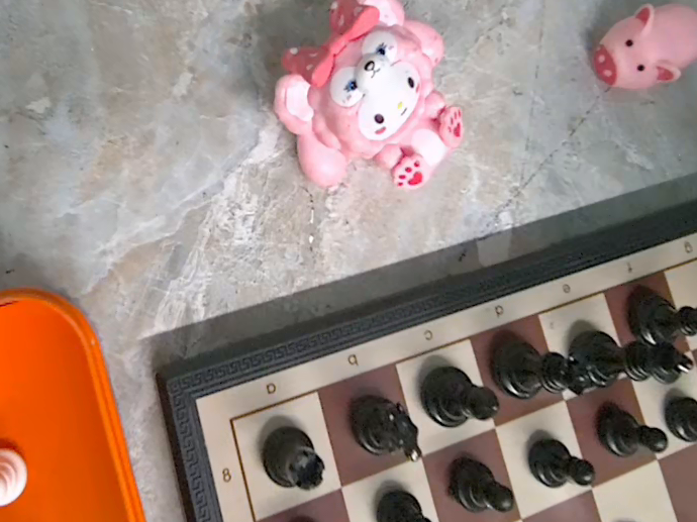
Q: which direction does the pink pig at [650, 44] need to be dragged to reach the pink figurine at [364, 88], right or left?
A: Left.
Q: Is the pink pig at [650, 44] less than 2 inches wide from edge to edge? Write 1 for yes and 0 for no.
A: 1
